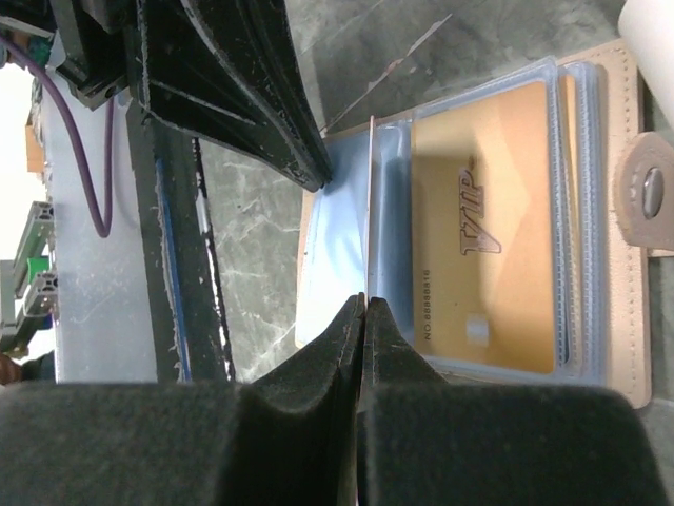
closest between pixel [97, 63] and pixel [4, 406] = pixel [4, 406]
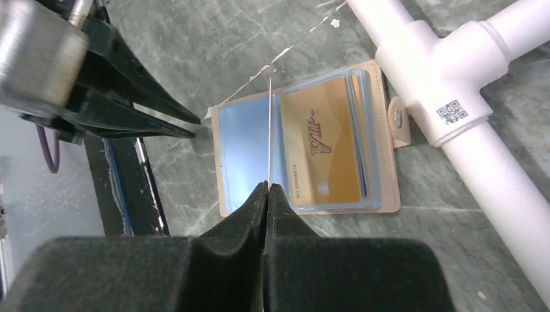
closest between pixel [210, 77] and pixel [146, 204] = pixel [210, 77]
